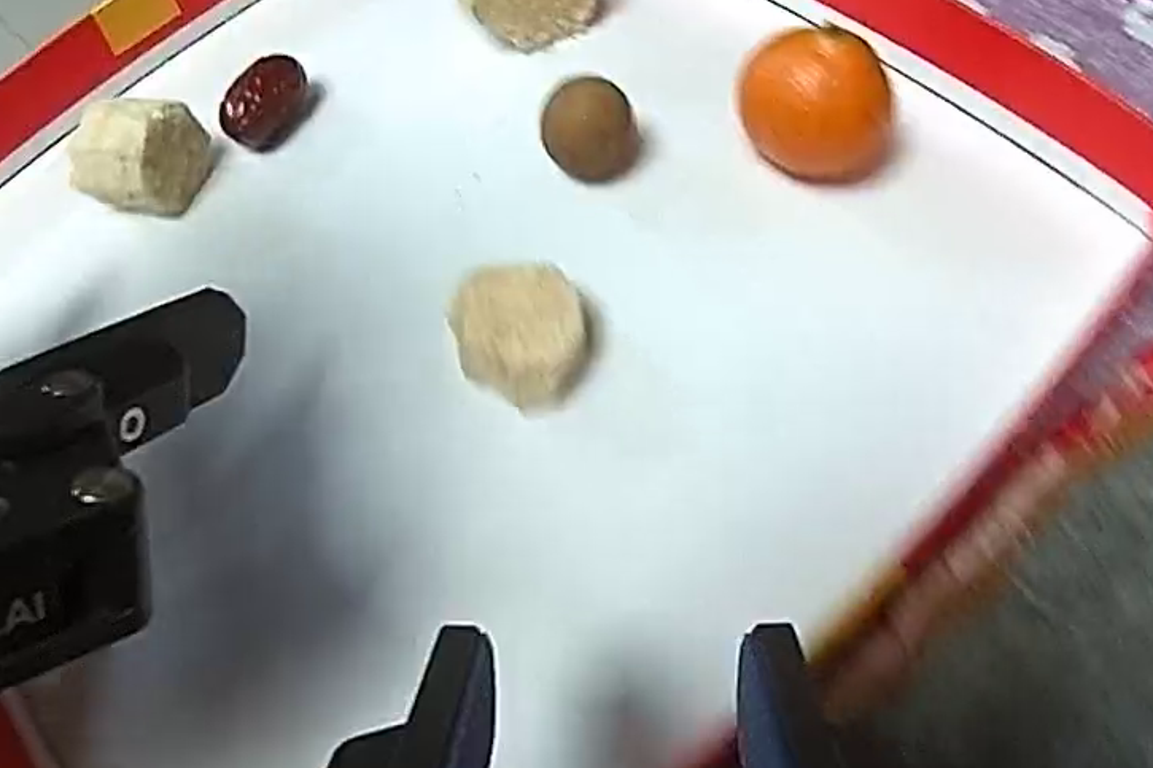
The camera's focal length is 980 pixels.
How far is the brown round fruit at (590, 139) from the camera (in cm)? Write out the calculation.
Real size ≈ 2.3 cm
Edge pixels: (571, 80), (604, 180)
Size in pixels = √((604 - 571)² + (180 - 80)²) = 105 px
Depth = focal length · real size / size in pixels = 980 · 2.3 / 105 = 21.5 cm
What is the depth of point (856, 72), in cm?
19.2
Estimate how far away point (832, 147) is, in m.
0.200
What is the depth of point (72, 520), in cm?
9.3
